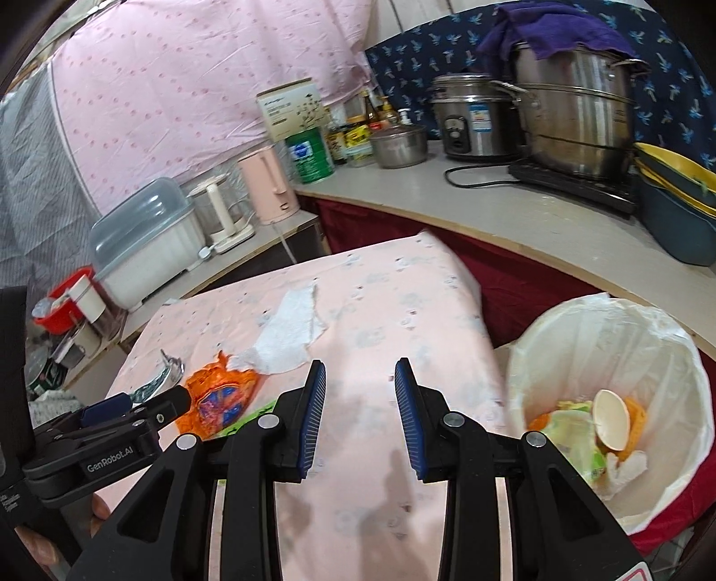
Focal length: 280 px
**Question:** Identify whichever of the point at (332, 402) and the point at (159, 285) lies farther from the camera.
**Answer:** the point at (159, 285)

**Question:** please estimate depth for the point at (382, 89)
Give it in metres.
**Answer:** 1.006m

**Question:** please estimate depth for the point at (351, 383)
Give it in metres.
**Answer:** 0.273m

